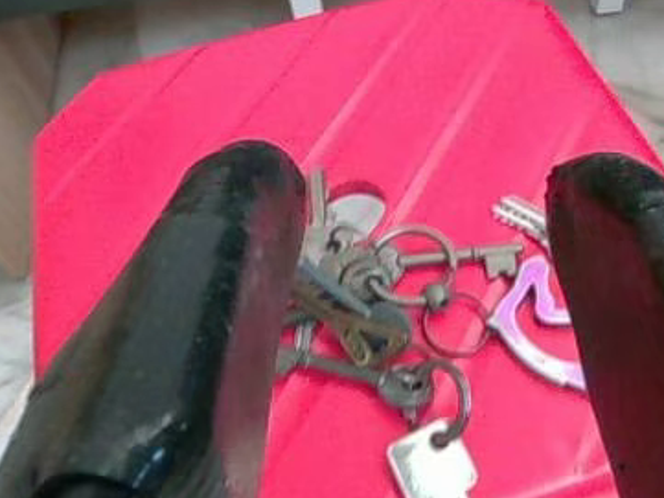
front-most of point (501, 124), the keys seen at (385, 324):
the keys seen at (385, 324)
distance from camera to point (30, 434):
6.5 centimeters
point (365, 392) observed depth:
26.2 centimeters
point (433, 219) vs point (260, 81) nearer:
point (433, 219)
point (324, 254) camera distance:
28.8 centimeters
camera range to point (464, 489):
23.5 centimeters
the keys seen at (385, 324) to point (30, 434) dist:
20.6 centimeters
